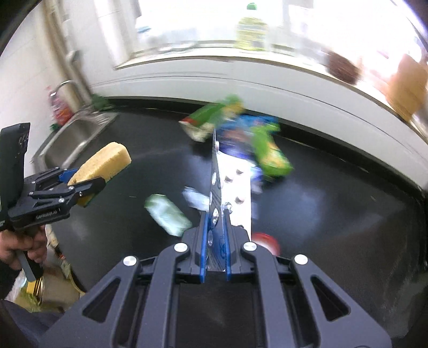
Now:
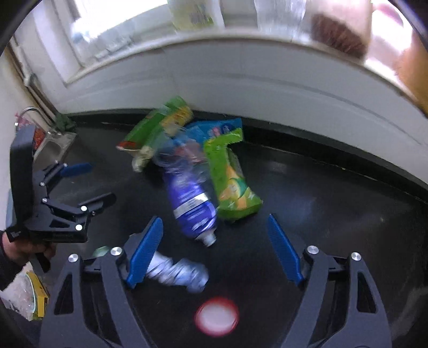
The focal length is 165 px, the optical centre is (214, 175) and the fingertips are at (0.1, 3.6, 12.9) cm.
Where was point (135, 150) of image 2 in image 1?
[196, 126]
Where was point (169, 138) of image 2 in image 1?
[225, 122]
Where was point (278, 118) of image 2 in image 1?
[303, 121]
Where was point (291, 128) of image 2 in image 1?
[311, 128]
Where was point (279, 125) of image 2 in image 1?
[303, 125]
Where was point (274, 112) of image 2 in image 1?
[300, 116]
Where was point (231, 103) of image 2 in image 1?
[271, 105]
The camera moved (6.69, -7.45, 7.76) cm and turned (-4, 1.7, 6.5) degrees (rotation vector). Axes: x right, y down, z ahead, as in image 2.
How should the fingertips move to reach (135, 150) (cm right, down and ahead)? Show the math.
Same point in image 1: (196, 126)
Lens distortion: too large to triangulate
Depth ≈ 24.3 cm
Right of the camera ≈ -12.9 cm
Down from the camera ≈ -4.0 cm
Offset = (right, down, depth) − fingertips = (-12.9, -4.0, 24.3) − (0.1, 3.6, 12.9) = (-13.0, -7.6, 11.4) cm
If I closed now, would that point be between the fingertips? no
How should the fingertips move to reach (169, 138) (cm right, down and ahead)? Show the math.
Same point in image 1: (225, 122)
Lens distortion: small
With the camera's turn undone = (225, 122) rotated by (4, -1.7, -6.5) degrees = (213, 108)
Disparity in x = 213 − 169 = 44 px
Pixels from centre = 213 − 214 = -1 px
Depth = (focal length × move right − pixels from centre × move ahead) ÷ disparity = (165 × 6.69 − (-1) × 7.76) ÷ 44 = (1103.85 − (-7.76)) ÷ 44 = 1111.61 ÷ 44 = 25.3 cm
Right of the camera ≈ -7.2 cm
Down from the camera ≈ -5.9 cm
Offset = (right, down, depth) − fingertips = (-7.2, -5.9, 25.3) − (0.1, 3.6, 12.9) = (-7.3, -9.5, 12.4) cm
If I closed now, would that point be between the fingertips? no
